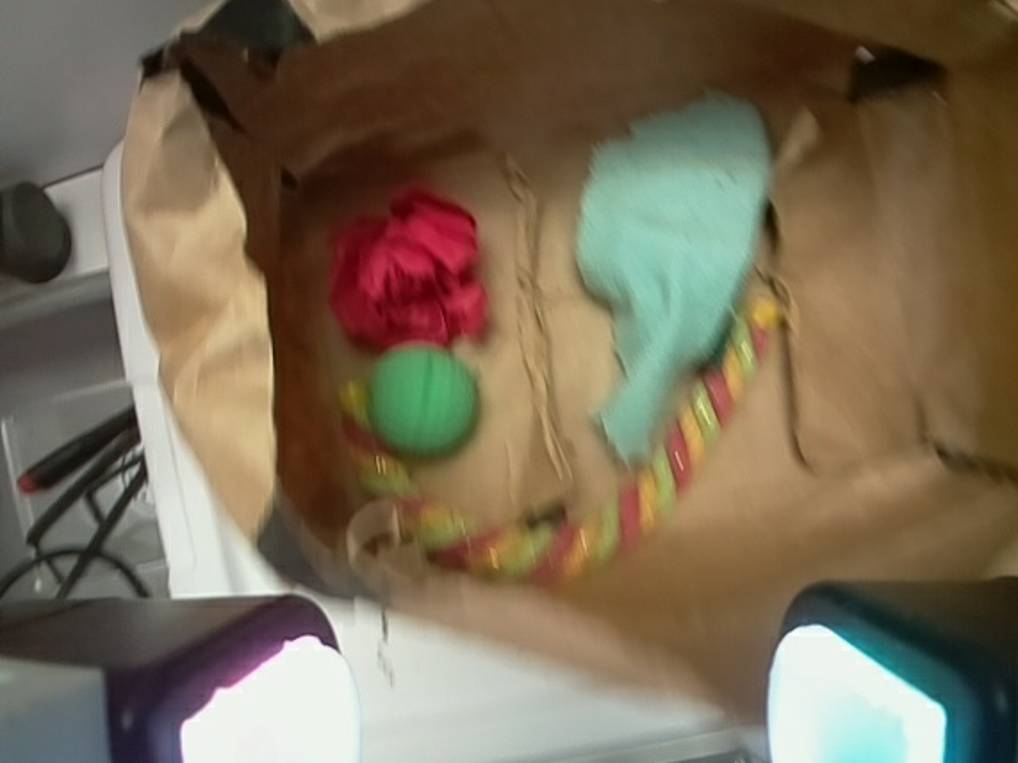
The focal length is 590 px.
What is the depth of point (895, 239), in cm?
24.7
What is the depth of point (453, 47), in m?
0.206
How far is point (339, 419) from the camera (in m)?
0.242
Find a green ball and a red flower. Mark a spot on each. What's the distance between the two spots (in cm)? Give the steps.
Green ball: at (421, 391), depth ≈ 21.5 cm
Red flower: at (405, 284), depth ≈ 21.2 cm
Gap across the image ≈ 3.9 cm
Depth gap = 21.5 - 21.2 = 0.3 cm
Straight-line distance = sqrt(gap across the image^2 + depth gap^2) = sqrt(3.9^2 + 0.3^2) = 3.9 cm
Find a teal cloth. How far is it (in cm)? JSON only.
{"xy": [674, 195], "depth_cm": 22.2}
